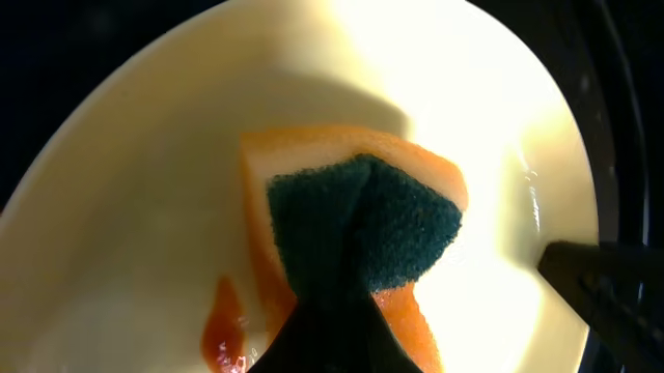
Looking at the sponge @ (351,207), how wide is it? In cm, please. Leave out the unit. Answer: 4.3
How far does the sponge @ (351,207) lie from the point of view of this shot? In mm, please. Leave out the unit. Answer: 101
